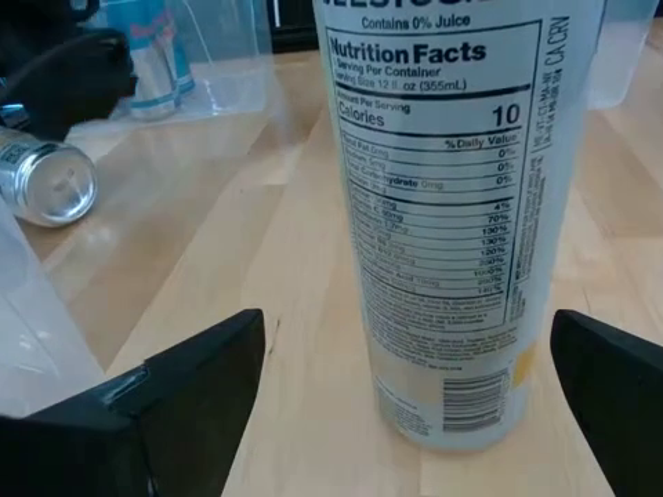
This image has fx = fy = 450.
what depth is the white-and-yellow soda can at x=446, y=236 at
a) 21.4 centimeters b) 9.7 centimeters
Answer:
b) 9.7 centimeters
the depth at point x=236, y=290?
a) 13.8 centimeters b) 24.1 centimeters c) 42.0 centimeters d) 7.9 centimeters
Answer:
b) 24.1 centimeters
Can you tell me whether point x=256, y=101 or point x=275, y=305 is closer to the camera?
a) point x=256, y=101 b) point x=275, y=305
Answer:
b) point x=275, y=305
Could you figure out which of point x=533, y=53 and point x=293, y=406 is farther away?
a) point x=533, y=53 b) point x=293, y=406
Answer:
b) point x=293, y=406
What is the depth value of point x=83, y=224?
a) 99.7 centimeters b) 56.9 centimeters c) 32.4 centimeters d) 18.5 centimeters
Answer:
c) 32.4 centimeters
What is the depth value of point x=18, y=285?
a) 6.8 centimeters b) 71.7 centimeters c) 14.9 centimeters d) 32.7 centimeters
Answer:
c) 14.9 centimeters
